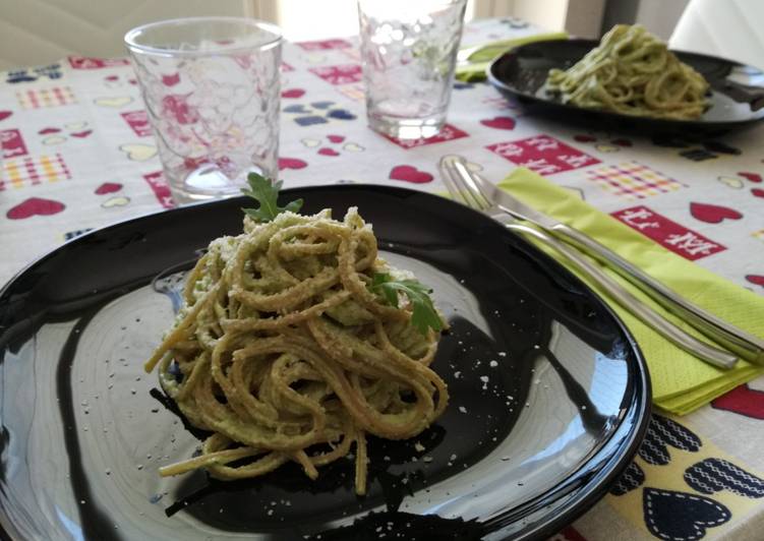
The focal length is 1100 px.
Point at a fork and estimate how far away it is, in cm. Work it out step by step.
Position in the image: (583, 264)
Opposite edges: (438, 167), (731, 366)
Size in the image = sqrt((731 - 438)**2 + (366 - 167)**2) = 354 px
True size ~ 16.1 cm
Depth = focal length * true size / size in the image = 1100 * 16.1 / 354 = 50.0 cm
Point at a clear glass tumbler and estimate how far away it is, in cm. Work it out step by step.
Position in the image: (211, 101)
Opposite edges: (196, 17), (227, 194)
Size in the image = sqrt((227 - 196)**2 + (194 - 17)**2) = 180 px
True size ~ 9.2 cm
Depth = focal length * true size / size in the image = 1100 * 9.2 / 180 = 56.2 cm
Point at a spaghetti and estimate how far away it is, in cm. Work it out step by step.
Position in the image: (296, 351)
Opposite edges: (156, 351), (434, 351)
Size in the image = 434 - 156 = 278 px
True size ~ 10.7 cm
Depth = focal length * true size / size in the image = 1100 * 10.7 / 278 = 42.3 cm
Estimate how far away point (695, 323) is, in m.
0.469
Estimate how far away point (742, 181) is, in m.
0.611
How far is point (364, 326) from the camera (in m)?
0.432
